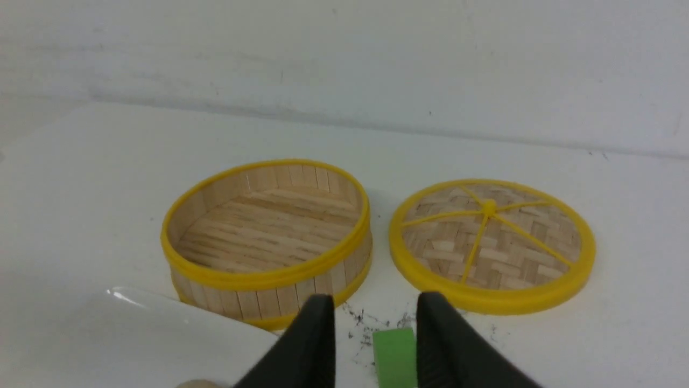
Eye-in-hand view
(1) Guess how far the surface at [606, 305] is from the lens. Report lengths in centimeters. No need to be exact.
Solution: 47
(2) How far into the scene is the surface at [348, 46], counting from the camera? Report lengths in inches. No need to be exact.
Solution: 30
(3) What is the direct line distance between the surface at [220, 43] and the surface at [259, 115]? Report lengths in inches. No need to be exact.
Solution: 5
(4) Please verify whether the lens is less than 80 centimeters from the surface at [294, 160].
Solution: yep
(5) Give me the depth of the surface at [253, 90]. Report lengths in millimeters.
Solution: 888
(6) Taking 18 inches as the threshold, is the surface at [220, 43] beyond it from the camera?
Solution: yep
